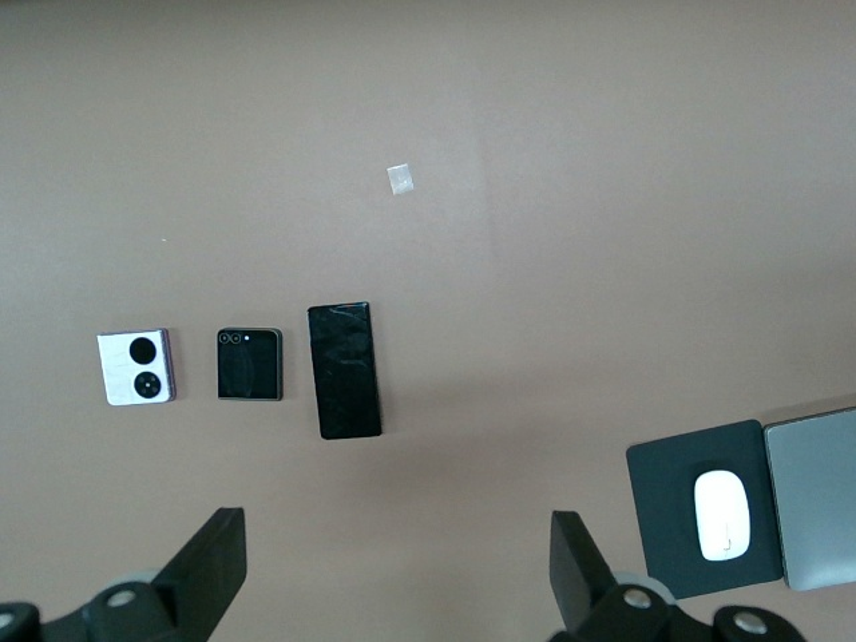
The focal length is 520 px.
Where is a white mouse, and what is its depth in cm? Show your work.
Position in the image: (721, 515)
Edges: (695, 519), (748, 511)
Span in pixels = √((748 − 695)² + (519 − 511)²) = 54 px
Physical span ≈ 6.2 cm
Depth = focal length × physical span ÷ span in pixels = 520 × 6.2 ÷ 54 = 59.7 cm
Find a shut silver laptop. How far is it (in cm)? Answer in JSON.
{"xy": [816, 494], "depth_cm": 61.1}
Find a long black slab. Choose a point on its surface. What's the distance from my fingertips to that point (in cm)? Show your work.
Where the fingertips would meet: at (399, 522), depth ≈ 16.4 cm
Long black slab: at (344, 369), depth ≈ 59.8 cm
Ahead = object depth − fingertip depth = 59.8 − 16.4 = 43.4 cm
Right of the fingertips ≈ -9.1 cm
Down from the fingertips ≈ -1.3 cm
Total distance = √(ahead² + right² + down²) = √(43.4² + (-9.1)² + (-1.3)²) = 44.4 cm
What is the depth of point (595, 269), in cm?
59.0
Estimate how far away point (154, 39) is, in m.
0.561
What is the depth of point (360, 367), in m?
0.597
